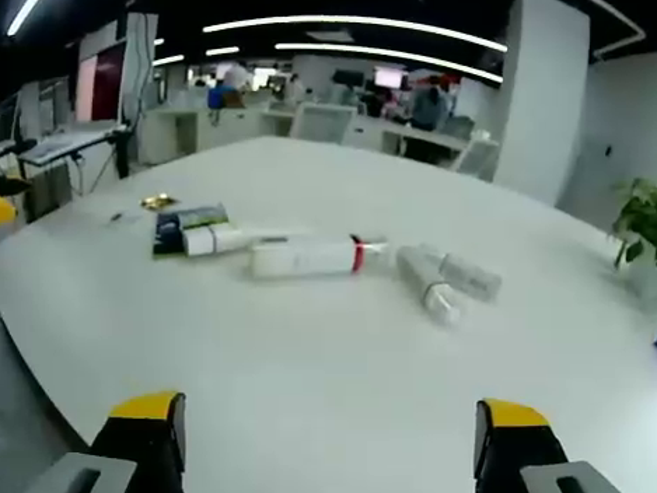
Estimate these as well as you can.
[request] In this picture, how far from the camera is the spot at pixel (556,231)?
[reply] 66.8 centimeters
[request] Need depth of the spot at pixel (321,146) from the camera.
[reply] 111.0 centimeters
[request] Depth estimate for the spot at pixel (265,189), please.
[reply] 59.4 centimeters
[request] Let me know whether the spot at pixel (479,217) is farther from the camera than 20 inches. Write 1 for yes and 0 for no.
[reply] 1
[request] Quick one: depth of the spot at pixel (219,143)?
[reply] 281.3 centimeters
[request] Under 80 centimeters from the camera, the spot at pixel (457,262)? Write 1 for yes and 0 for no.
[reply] 1
